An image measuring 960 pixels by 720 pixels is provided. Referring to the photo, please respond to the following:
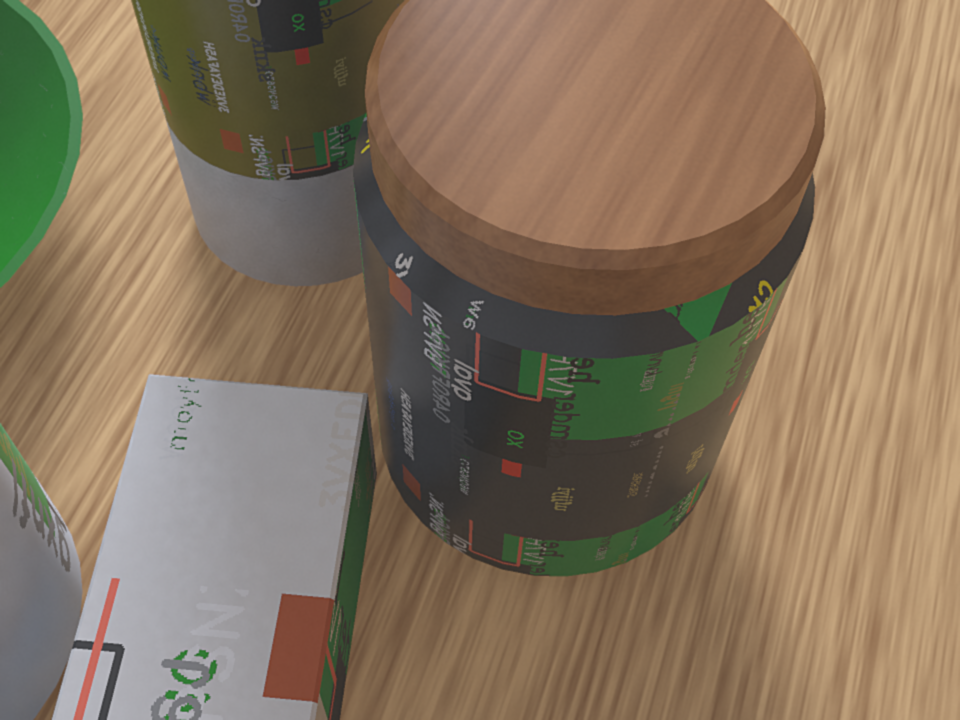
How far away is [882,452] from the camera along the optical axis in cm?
27.4

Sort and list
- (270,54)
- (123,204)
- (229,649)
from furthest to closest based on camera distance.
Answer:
1. (123,204)
2. (270,54)
3. (229,649)

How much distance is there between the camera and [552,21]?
0.187m

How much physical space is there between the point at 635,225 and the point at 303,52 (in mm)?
97

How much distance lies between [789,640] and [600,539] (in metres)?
0.050

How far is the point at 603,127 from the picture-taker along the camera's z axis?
0.175 metres

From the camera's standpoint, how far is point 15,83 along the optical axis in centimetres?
30.9

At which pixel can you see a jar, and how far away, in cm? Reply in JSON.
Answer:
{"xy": [575, 258], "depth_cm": 16.3}

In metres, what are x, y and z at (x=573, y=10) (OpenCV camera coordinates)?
(0.015, -0.056, 0.188)

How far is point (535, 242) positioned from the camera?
0.163 meters

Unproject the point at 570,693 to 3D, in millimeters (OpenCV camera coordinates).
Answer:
(19, 68, 242)

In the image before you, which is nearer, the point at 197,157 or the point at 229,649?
the point at 229,649

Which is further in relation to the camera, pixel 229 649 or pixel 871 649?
pixel 871 649

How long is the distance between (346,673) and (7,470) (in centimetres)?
8.0

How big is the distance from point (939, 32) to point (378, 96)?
9.32 inches

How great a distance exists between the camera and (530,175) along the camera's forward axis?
6.67 inches

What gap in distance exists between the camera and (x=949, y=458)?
273 mm

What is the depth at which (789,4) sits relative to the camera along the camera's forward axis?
355mm
